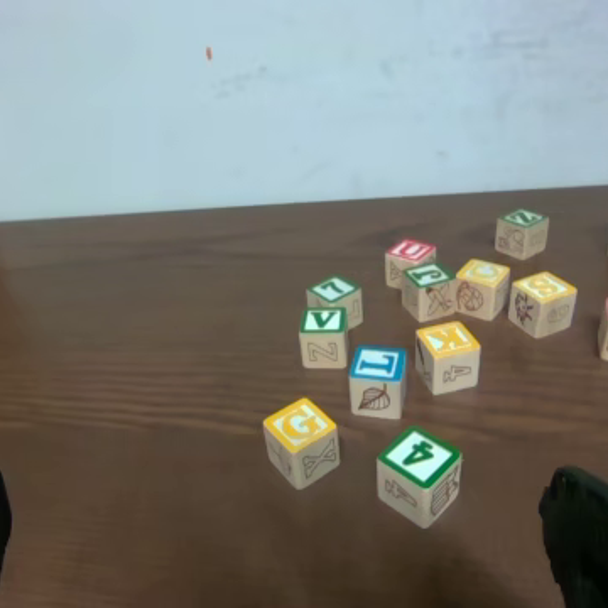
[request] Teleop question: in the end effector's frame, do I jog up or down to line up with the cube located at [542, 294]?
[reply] You'd move down.
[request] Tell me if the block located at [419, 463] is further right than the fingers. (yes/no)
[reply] yes
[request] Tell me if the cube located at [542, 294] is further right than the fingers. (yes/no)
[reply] yes
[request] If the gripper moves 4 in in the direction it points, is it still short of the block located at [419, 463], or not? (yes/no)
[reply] yes
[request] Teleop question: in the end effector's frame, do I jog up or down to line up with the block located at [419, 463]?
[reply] It's down.
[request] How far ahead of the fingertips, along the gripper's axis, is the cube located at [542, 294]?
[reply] 257 mm in the pointing direction.
